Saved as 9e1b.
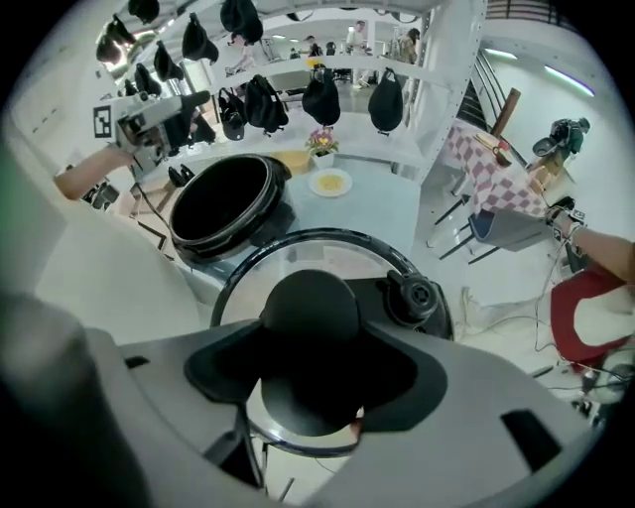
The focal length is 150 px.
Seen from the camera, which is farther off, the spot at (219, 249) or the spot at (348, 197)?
the spot at (348, 197)
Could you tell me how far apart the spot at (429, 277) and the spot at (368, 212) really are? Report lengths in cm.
93.3 centimeters
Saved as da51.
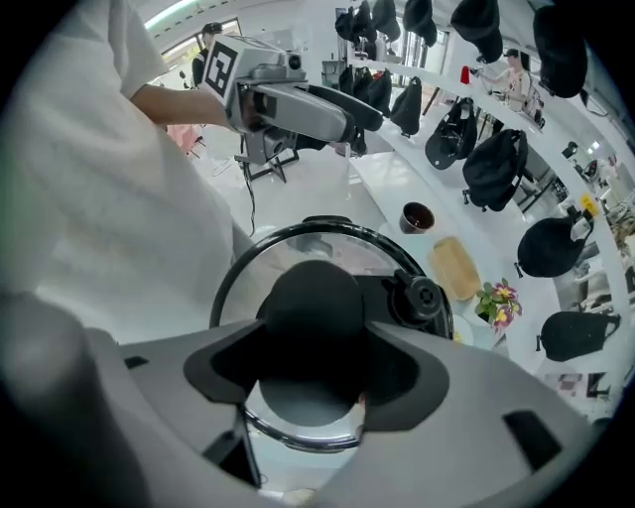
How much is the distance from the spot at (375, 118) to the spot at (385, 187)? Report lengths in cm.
114.9 centimeters
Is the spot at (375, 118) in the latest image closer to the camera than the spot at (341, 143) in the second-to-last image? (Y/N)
Y
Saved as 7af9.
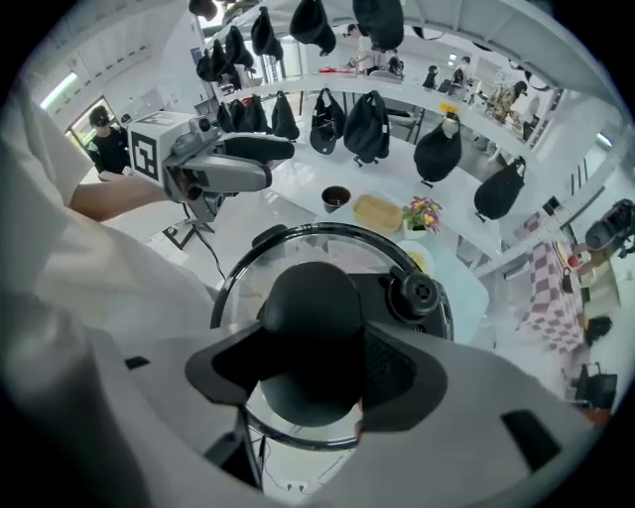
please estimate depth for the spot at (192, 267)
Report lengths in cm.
122.5 centimeters
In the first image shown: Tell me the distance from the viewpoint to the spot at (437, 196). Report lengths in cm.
127.7 centimeters
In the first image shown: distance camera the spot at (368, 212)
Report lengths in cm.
44.5 centimeters
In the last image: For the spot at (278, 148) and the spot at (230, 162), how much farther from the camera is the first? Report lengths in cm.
6.4 centimeters
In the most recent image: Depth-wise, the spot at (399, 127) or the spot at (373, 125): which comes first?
the spot at (373, 125)
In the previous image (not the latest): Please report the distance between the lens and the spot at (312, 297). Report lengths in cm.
9.5 centimeters
